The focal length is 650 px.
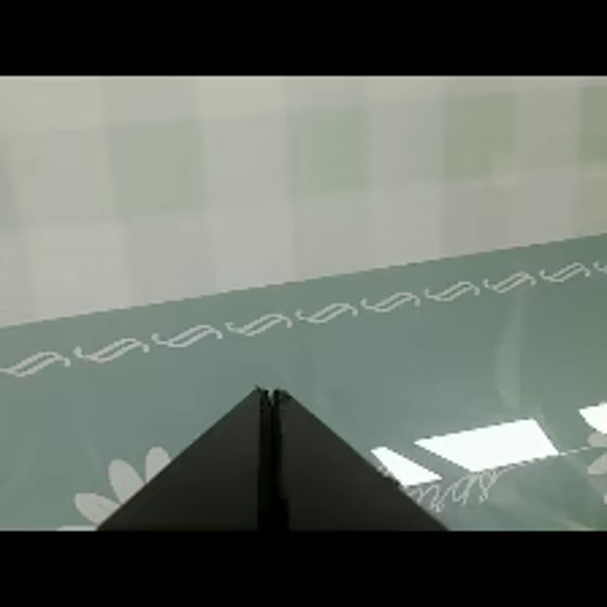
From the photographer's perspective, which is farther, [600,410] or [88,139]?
[600,410]

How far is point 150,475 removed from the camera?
0.321 m

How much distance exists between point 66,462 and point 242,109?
182mm

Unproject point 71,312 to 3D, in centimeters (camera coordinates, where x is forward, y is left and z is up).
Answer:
(29.0, 9.4, 0.0)

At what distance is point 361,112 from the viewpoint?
0.304m

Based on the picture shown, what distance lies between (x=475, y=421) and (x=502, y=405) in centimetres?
1.9

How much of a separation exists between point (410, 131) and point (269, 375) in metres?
0.138

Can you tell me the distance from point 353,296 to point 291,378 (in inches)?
2.04

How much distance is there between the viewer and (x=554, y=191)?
0.347 meters

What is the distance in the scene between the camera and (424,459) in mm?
368

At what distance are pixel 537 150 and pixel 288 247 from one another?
0.468ft

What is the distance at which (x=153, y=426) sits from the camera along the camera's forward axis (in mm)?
315

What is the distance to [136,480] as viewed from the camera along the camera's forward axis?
31.9 centimetres

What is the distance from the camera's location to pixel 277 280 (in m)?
0.314

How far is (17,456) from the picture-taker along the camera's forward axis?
0.299 m

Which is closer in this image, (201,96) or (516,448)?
(201,96)

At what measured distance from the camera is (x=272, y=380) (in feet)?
1.073

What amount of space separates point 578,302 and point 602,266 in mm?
24

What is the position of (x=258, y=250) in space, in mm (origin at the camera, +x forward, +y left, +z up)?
(308, 11, 30)

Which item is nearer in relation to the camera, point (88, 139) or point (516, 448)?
point (88, 139)

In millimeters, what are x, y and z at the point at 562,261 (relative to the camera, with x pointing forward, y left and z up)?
(361, -155, 29)
